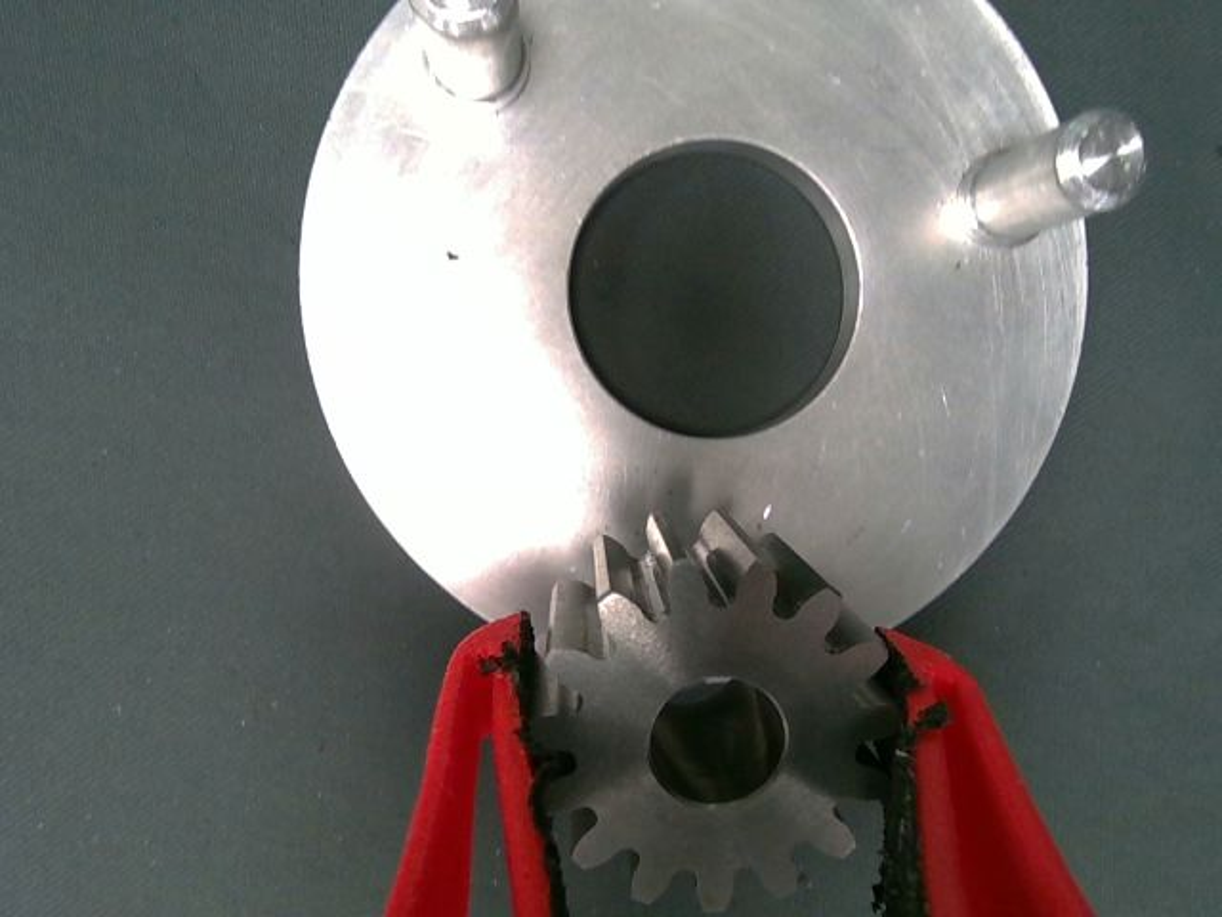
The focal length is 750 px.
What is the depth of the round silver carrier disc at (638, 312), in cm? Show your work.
Physical size ≈ 13.2 cm
Endpoints: (304, 312), (1083, 312)
Apparent size = 1083 − 304 = 779 px
Distance = focal length × physical size ÷ apparent size = 750 × 13.2 ÷ 779 = 12.7 cm
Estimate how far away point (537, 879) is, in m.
0.070
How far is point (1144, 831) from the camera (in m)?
0.152
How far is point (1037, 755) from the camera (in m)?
0.148
